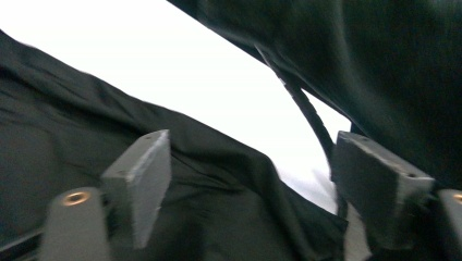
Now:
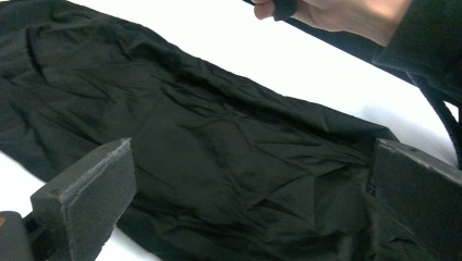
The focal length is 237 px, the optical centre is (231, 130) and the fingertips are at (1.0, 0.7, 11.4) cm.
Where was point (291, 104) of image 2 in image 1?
[140, 113]
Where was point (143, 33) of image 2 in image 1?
out of view
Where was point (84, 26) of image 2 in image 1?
out of view
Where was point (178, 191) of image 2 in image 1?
out of view
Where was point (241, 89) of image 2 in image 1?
[69, 88]
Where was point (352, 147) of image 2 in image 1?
[220, 166]
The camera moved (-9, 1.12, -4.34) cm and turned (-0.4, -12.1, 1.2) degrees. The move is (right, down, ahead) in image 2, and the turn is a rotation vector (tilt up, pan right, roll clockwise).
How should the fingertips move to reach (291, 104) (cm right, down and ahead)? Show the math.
Match in image 1: (140, 113)
Lens distortion: small
Corrected for the turn = (140, 113) rotated by (0.4, 12.1, -1.2) degrees = (194, 114)
Shift in x = 194 - 291 = -97 px
Pixels from centre = 194 - 231 = -37 px
Depth = (focal length · move right - pixels from centre · move ahead) / shift = (237 · (-9) - (-37) · (-4.34)) / (-97) = (-2133 - 160.58) / (-97) = -2293.58 / (-97) = 23.6 cm
Right of the camera = (x - centre x) · depth / focal length = (291 - 231) · 23.6 / 237 = 6.0 cm
Down from the camera = (y - centre y) · depth / focal length = (104 - 130) · 23.6 / 237 = -2.6 cm
Offset = (right, down, depth) - fingertips = (6.0, -2.6, 23.6) - (1.0, 0.7, 11.4) = (5.0, -3.3, 12.2) cm
Between the fingers? no
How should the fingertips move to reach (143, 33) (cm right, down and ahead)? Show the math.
Match in image 1: out of view, so can't triangulate
Depth by eye ≈ 24.7 cm
Right of the camera ≈ -9.2 cm
Down from the camera ≈ -10.3 cm
Offset = (right, down, depth) - fingertips = (-9.2, -10.3, 24.7) - (1.0, 0.7, 11.4) = (-10.2, -11.0, 13.3) cm
Between the fingers? no
